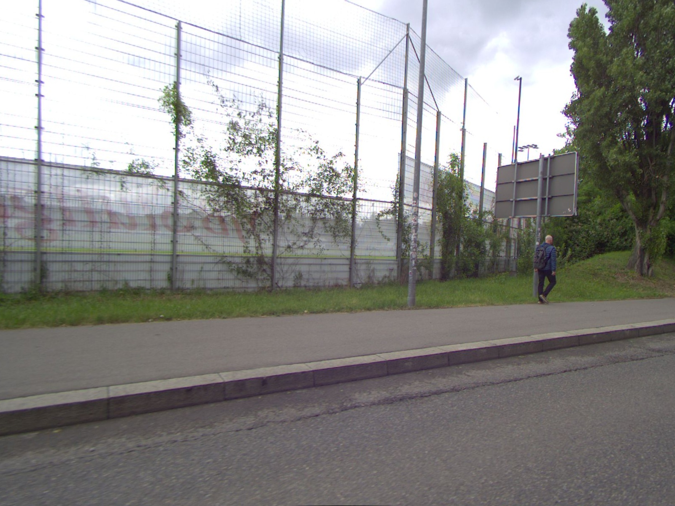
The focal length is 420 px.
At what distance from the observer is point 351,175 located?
1193 centimetres

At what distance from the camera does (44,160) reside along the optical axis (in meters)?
8.36

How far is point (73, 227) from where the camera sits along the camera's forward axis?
8671mm

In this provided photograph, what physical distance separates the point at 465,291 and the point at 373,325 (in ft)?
17.4

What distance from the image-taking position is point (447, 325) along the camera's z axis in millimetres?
7252

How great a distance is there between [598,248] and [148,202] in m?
25.4

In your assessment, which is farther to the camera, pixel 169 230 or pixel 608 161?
pixel 608 161

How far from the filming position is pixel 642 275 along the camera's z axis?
17950 mm

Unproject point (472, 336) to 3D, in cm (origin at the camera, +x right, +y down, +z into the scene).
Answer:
(212, 126, 647)

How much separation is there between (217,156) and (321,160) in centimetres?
294

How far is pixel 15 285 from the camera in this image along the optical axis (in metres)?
8.24

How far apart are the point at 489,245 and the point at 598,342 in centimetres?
1408

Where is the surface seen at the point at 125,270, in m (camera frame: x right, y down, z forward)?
(-4.67, 0.38, 9.28)

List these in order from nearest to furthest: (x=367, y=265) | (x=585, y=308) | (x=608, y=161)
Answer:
(x=585, y=308), (x=367, y=265), (x=608, y=161)

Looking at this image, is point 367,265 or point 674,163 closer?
point 367,265

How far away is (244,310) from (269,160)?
4574 mm

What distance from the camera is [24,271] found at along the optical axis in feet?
27.2

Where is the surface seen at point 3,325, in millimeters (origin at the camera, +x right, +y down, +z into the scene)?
(-4628, 970, 5853)

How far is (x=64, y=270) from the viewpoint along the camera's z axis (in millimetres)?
8639

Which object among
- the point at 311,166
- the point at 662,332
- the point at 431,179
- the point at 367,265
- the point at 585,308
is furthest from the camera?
the point at 431,179

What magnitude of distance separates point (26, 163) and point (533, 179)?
1343 centimetres

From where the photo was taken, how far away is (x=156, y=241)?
9.58 meters

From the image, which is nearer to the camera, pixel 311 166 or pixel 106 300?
pixel 106 300
